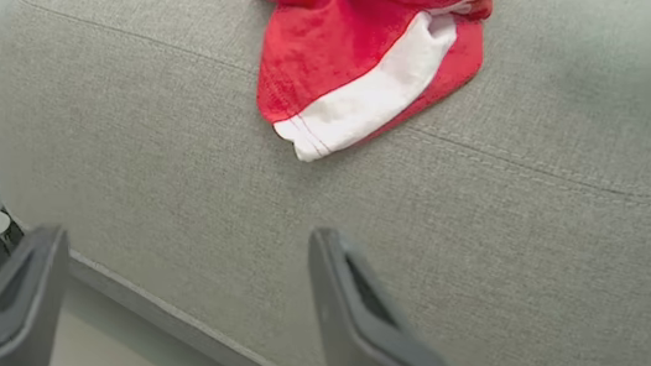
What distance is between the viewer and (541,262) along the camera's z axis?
36.8cm

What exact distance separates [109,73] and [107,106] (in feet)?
0.082

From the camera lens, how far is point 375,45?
1.304 feet

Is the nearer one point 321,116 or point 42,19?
point 321,116

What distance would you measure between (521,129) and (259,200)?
159 mm

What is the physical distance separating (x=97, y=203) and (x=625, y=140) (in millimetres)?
367

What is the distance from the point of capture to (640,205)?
365 mm

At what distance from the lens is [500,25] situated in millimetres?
440

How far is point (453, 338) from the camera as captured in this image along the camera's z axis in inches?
15.41

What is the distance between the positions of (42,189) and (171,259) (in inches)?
5.93

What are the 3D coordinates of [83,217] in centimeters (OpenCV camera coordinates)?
(-21.0, 2.7, 50.3)

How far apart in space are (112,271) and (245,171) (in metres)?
0.195

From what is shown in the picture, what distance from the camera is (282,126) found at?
385 mm

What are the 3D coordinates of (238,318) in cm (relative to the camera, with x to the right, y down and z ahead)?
(-6.6, 10.6, 46.7)

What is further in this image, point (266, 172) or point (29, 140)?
point (29, 140)

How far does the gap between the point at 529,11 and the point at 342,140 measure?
17.1cm

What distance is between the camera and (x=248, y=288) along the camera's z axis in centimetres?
44.8

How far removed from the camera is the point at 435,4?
396mm

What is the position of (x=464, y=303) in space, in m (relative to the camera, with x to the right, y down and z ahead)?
(0.081, 0.073, 0.383)

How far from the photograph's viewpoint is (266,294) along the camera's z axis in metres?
0.440
